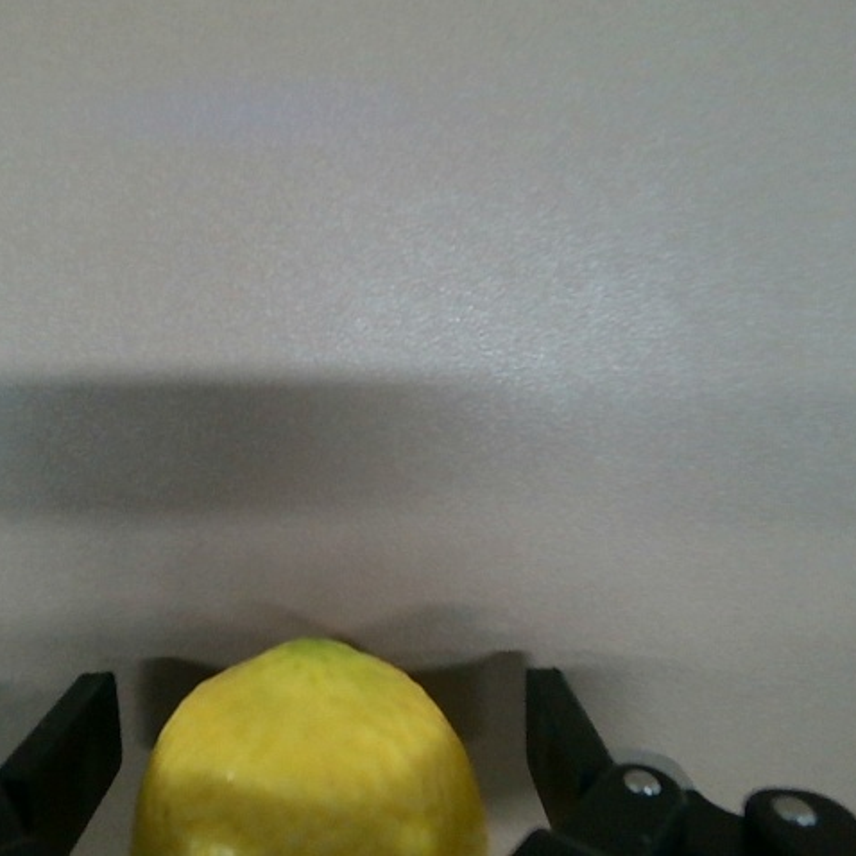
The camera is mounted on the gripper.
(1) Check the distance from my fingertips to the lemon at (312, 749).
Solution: about 50 mm
